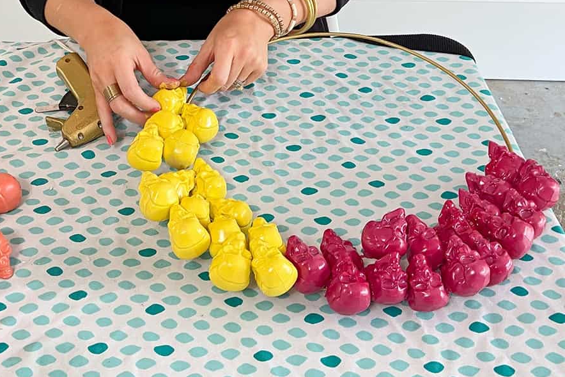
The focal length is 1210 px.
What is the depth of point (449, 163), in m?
1.43
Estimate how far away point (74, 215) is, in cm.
136.2
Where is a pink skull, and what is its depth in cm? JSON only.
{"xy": [463, 269], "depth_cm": 124.1}
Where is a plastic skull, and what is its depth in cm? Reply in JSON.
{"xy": [232, 265], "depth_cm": 124.9}
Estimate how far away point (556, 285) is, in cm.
126.7
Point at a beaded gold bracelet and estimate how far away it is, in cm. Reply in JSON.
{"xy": [263, 13], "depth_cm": 153.2}
